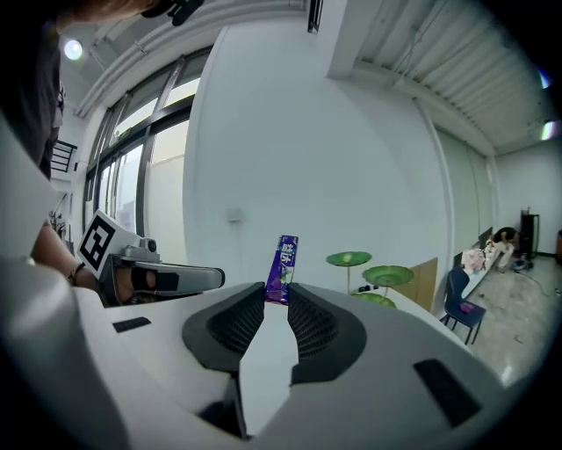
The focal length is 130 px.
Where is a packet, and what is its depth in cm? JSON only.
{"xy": [282, 268], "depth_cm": 12.0}
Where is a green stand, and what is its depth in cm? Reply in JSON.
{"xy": [373, 277], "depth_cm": 43.7}
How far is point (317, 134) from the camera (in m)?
0.804
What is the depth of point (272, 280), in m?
0.112
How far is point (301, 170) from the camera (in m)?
0.804
